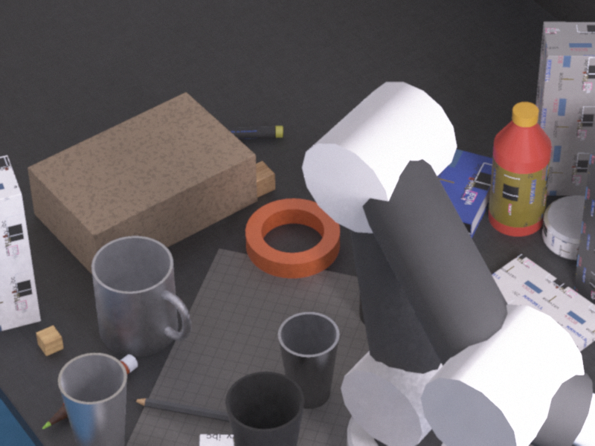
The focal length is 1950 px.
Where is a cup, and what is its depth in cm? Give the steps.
Location: (95, 399)
Edge pixels: (63, 399), (125, 399)
Apparent size = 125 - 63 = 62 px
Real size: about 6.5 cm
Distance = focal length * real size / apparent size = 1950 * 6.5 / 62 = 204.4 cm
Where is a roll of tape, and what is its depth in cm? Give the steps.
Location: (291, 260)
Edge pixels: (246, 238), (339, 238)
Apparent size = 339 - 246 = 93 px
Real size: about 11.1 cm
Distance = focal length * real size / apparent size = 1950 * 11.1 / 93 = 232.7 cm
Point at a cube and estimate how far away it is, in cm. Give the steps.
Location: (50, 340)
Edge pixels: (45, 329), (54, 351)
Apparent size = sqrt((54 - 45)^2 + (351 - 329)^2) = 24 px
Real size: about 2.7 cm
Distance = focal length * real size / apparent size = 1950 * 2.7 / 24 = 219.4 cm
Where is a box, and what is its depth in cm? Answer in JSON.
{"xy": [567, 103], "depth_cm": 231.6}
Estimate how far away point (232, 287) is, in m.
2.31
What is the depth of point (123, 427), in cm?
210.2
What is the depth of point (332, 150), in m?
1.81
